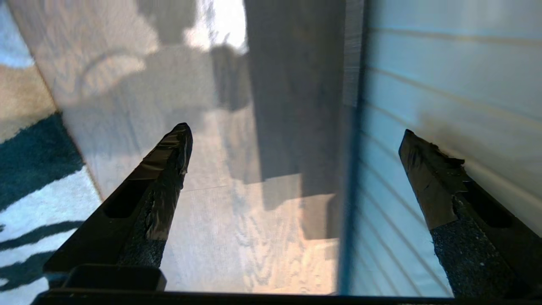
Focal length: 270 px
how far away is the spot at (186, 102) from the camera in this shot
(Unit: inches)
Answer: approximately 16.5 in
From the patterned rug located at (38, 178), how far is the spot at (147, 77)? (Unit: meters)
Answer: approximately 0.243 m
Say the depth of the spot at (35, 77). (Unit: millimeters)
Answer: approximately 369 mm
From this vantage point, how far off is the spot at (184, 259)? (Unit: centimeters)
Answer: approximately 55.6 cm
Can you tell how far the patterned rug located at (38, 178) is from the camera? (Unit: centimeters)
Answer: approximately 42.7 cm
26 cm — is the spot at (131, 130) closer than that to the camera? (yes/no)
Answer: no
